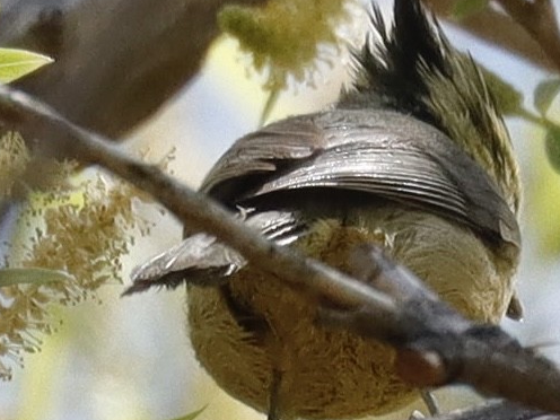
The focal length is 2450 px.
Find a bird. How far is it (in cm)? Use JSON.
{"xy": [347, 198], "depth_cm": 48.3}
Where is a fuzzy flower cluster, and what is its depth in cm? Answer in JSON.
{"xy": [306, 3], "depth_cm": 41.2}
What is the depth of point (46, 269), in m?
0.379
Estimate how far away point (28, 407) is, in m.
0.610
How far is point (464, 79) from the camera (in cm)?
57.9
